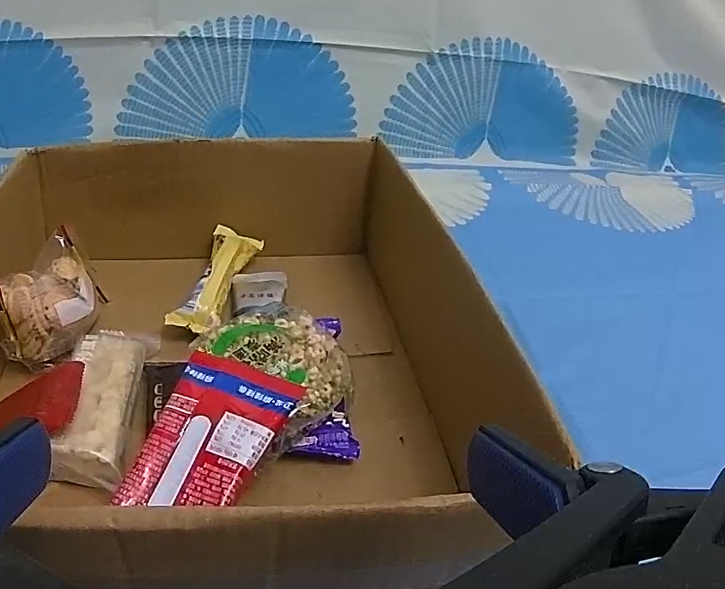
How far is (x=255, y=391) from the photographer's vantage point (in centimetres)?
32.9

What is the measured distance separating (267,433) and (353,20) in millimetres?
539

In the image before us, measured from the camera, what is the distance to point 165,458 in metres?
0.297

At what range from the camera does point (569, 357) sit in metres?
0.484

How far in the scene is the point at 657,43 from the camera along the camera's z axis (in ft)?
2.553

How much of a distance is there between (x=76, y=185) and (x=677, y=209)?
68.1 centimetres

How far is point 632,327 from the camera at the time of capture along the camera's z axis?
52.5cm

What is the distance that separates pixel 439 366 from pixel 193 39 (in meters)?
0.485

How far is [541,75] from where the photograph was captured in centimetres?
76.3

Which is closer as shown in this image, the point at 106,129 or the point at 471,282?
the point at 471,282

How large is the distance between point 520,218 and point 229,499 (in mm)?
485

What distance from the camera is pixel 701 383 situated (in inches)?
18.41

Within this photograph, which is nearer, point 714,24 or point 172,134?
point 172,134

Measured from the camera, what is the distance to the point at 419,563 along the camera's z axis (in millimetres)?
202

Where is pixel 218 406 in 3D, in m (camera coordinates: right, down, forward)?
(-0.072, 0.057, 0.318)

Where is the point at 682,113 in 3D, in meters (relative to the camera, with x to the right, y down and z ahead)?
(0.469, -0.250, 0.822)

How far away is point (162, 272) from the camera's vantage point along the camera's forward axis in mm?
488

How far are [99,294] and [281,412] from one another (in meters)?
0.203

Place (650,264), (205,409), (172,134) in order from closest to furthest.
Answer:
(205,409), (650,264), (172,134)

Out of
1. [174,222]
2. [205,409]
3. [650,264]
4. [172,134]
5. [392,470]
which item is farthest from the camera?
[172,134]

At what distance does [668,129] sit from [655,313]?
1.355 feet

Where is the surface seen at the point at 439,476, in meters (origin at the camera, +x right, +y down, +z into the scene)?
(0.045, 0.101, 0.351)

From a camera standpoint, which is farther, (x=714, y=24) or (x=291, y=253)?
(x=714, y=24)
